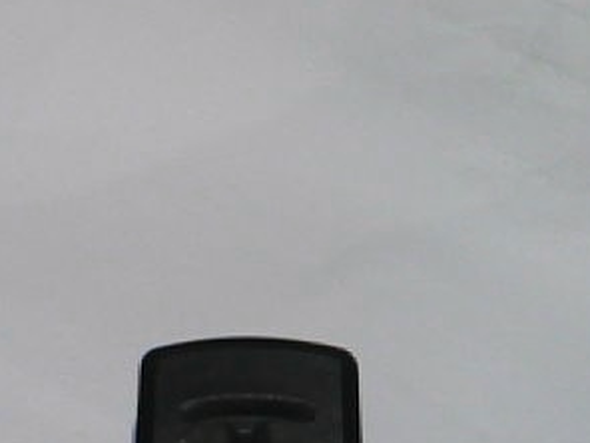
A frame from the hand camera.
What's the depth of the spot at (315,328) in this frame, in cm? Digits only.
21.6
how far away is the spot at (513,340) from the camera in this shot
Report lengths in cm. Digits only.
21.5
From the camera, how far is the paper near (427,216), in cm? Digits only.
23.1
